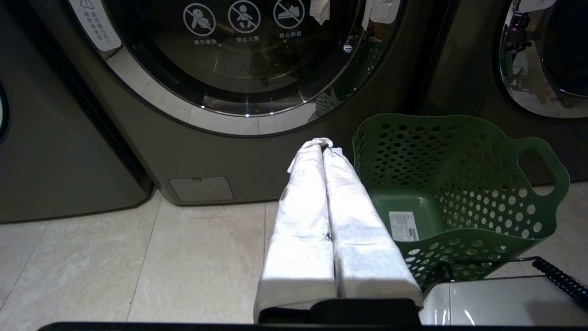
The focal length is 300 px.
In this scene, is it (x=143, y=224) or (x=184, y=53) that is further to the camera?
(x=143, y=224)

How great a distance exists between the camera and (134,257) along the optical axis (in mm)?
828

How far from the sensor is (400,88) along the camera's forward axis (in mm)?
657

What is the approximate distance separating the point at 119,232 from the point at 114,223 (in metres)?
0.04

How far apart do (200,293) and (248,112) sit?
1.557 feet

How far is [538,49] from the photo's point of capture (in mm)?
545

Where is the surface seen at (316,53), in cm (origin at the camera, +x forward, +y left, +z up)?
(56.0, -4.2, 21.5)

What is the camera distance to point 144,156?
728mm

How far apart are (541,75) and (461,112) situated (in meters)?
0.15

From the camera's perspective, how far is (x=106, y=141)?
0.72m

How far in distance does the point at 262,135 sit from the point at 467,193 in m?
0.52

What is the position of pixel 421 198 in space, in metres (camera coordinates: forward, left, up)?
(0.873, -0.374, -0.089)

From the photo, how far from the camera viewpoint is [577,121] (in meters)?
0.69

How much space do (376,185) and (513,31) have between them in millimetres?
478

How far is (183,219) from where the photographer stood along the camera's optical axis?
895 mm

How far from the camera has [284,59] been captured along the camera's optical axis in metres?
0.56

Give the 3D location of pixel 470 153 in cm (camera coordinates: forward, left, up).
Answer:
(70.9, -42.2, 3.5)

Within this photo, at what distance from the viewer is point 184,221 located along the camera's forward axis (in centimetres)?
89.1

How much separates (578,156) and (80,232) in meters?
1.44

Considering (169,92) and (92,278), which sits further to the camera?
(92,278)
